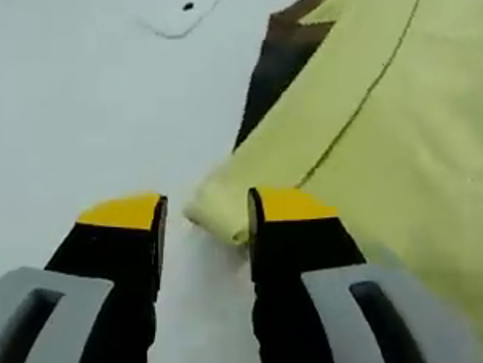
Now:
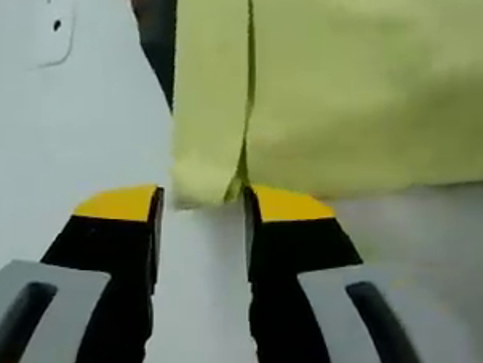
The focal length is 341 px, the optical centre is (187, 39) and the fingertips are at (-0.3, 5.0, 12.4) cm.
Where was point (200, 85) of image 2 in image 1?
[274, 144]
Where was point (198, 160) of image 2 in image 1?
[227, 195]
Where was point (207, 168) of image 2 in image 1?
[235, 205]
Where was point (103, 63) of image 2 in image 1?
[207, 64]
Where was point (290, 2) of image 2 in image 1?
[384, 129]
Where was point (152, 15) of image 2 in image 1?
[276, 60]
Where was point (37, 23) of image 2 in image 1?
out of view
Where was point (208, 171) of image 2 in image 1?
[234, 208]
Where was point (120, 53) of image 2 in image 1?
[228, 68]
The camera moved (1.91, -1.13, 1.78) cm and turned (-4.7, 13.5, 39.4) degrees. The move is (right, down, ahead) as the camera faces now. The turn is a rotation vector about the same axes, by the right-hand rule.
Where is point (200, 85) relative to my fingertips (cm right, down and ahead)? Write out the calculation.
Same point in image 1: (274, 144)
Lens distortion: too large to triangulate
Depth by eye ≈ 15.4 cm
Right of the camera = (x - centre x) * depth / focal length = (200 - 187) * 15.4 / 341 = 0.6 cm
Down from the camera = (y - centre y) * depth / focal length = (85 - 39) * 15.4 / 341 = 2.1 cm
From the fingertips = (right, down, depth) - fingertips = (0.6, 2.1, 15.4) - (-0.3, 5.0, 12.4) = (0.9, -2.9, 3.0) cm
Between the fingers? no
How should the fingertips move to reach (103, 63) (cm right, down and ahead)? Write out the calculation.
Same point in image 1: (207, 64)
Lens distortion: too large to triangulate
Depth by eye ≈ 21.2 cm
Right of the camera ≈ -5.4 cm
Down from the camera ≈ 1.5 cm
From the fingertips = (right, down, depth) - fingertips = (-5.4, 1.5, 21.2) - (-0.3, 5.0, 12.4) = (-5.1, -3.5, 8.8) cm
Between the fingers? no
